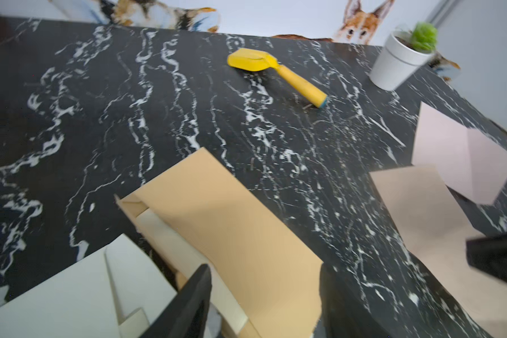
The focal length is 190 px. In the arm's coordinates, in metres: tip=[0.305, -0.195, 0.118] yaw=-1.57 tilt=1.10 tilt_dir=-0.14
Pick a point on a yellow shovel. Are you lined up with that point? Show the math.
Yellow shovel: pixel (248, 59)
Where the gripper would land, going straight down: (238, 290)
Error right in the picture ≈ -0.011 m (measured in the arm's xy plane; from this camera angle, the point appears right of the landing spot)
Error up in the picture ≈ 0.331 m
Picture right, in the arm's axes = (cos(yaw), sin(yaw)) = (cos(-1.57), sin(-1.57)) = (0.001, -1.000)
Picture up, in the arm's axes = (-sin(yaw), cos(yaw)) = (1.000, 0.001)
Move = error right · picture right + error up · picture up = -0.011 · (0.001, -1.000) + 0.331 · (1.000, 0.001) = (0.331, 0.011) m
Goal = tip + move = (0.305, -0.195) + (0.331, 0.011) = (0.636, -0.184) m
Length of the move = √(0.331² + 0.011²) = 0.331 m
Lined up (within 0.02 m)? 0.331 ≥ 0.02, so no
